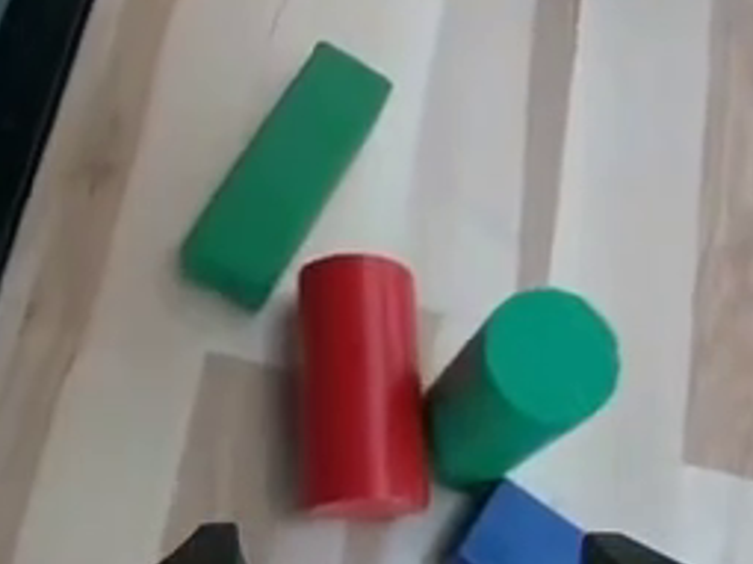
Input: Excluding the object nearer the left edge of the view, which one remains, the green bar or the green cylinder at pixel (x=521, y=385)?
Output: the green cylinder
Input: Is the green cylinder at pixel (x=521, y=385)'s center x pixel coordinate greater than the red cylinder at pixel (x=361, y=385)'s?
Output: yes
